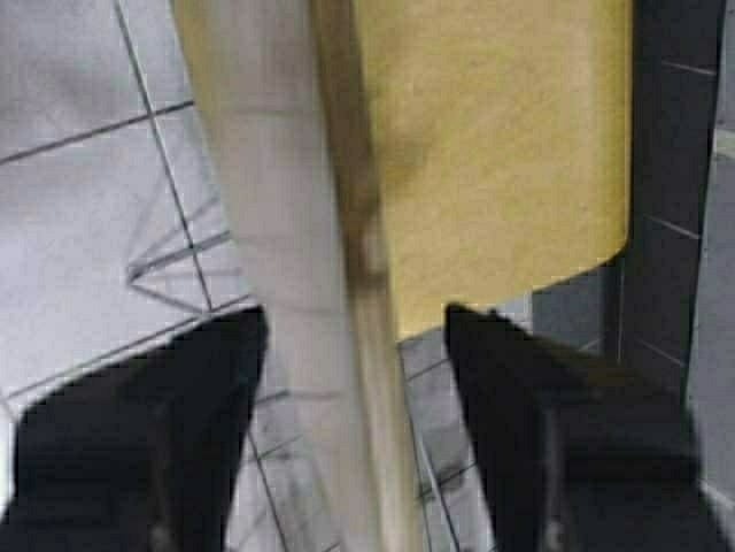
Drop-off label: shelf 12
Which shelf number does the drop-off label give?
Shelf 12
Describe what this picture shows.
Two dark gripper fingers reach in from the bottom on either side of a long pale strip, with a yellow panel and pale tiles with dark lines behind.
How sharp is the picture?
It is rather blurry, especially around the dark gripper fingers and the pale upright strip.
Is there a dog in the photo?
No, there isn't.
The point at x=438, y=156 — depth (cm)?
around 63.3 cm
